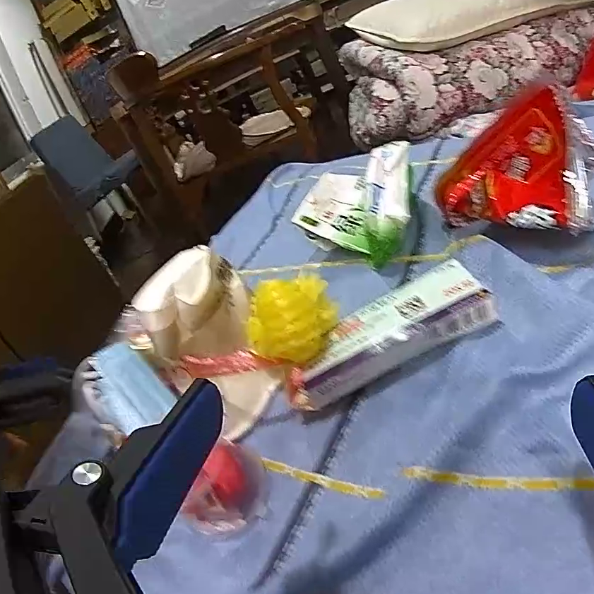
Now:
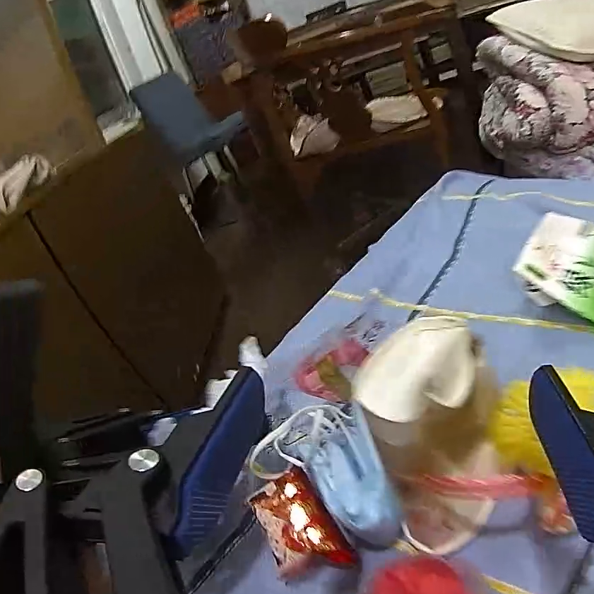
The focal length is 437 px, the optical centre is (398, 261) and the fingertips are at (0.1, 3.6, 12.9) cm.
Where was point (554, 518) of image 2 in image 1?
[291, 393]
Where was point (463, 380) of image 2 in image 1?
[202, 285]
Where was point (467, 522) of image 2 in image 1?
[244, 413]
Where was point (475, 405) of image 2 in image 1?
[232, 316]
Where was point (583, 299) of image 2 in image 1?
[352, 236]
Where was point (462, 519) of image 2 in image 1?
[239, 411]
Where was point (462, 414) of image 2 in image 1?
[209, 315]
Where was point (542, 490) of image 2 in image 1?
[277, 370]
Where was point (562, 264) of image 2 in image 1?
[337, 212]
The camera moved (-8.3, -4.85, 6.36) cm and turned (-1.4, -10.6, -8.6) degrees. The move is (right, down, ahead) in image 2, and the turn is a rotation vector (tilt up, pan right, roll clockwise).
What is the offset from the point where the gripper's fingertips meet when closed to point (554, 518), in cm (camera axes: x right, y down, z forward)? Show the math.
In image 1: (291, 393)
Lens distortion: too large to triangulate
Depth ≈ 14.4 cm
Right of the camera ≈ 6.2 cm
Down from the camera ≈ 10.2 cm
Offset = (right, down, depth) − fingertips = (6.2, 10.2, 14.4) − (0.1, 3.6, 12.9) = (6.1, 6.6, 1.5) cm
Between the fingers? no
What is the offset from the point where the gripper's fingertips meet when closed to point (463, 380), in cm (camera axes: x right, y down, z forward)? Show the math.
In image 1: (202, 285)
Lens distortion: too large to triangulate
Depth ≈ 15.7 cm
Right of the camera = (x − centre x) × depth / focal length = (463 − 398) × 15.7 / 437 = 2.3 cm
Down from the camera = (y − centre y) × depth / focal length = (380 − 261) × 15.7 / 437 = 4.3 cm
Offset = (right, down, depth) − fingertips = (2.3, 4.3, 15.7) − (0.1, 3.6, 12.9) = (2.2, 0.7, 2.8) cm
Between the fingers? no
